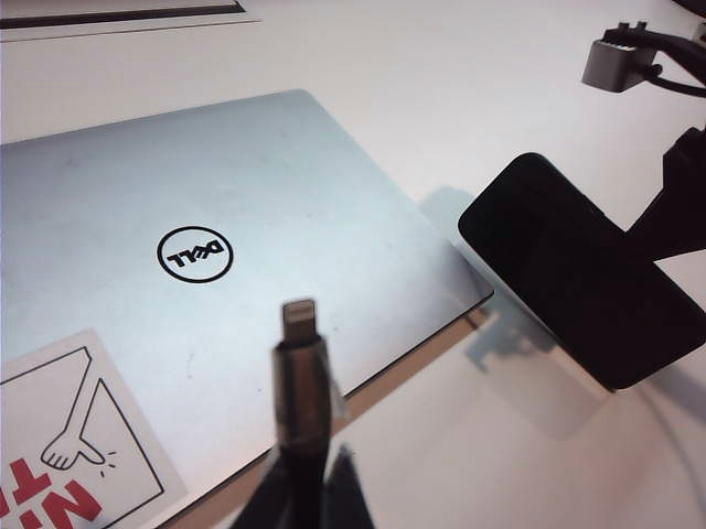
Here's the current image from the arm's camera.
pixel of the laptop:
column 167, row 276
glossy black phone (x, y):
column 578, row 269
